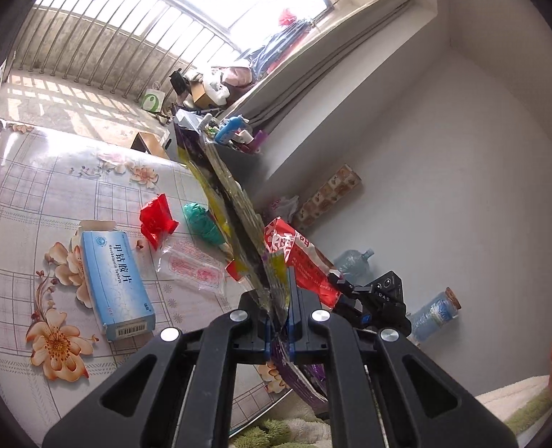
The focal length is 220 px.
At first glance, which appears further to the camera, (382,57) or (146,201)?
(382,57)

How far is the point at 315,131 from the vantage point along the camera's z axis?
1.455 meters

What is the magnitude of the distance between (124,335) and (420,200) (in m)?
1.967

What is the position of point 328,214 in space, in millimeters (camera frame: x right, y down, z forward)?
(485, -91, 1999)

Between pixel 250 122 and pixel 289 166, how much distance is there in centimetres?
46.2

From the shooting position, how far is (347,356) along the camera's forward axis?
54mm

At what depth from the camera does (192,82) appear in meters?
1.471

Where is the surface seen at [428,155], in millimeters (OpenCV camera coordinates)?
(1310, -582, 1507)

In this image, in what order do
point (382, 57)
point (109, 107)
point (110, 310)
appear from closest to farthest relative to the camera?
point (110, 310), point (382, 57), point (109, 107)

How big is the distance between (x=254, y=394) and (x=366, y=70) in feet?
5.875

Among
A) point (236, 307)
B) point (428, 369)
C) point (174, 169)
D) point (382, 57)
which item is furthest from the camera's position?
point (382, 57)

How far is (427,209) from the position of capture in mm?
1519

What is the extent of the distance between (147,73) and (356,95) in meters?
1.969

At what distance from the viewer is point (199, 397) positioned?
40 mm

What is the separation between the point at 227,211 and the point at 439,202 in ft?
6.398

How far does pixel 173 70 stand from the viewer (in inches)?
66.43

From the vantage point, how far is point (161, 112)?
1832mm

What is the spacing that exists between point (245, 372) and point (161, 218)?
288 millimetres

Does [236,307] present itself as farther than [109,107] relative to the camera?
No

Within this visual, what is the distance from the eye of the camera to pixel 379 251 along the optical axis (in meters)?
1.732

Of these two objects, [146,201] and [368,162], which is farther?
[368,162]

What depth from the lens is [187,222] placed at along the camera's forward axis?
440 mm

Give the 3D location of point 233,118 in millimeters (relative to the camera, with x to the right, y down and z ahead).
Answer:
(-234, -575, 1096)
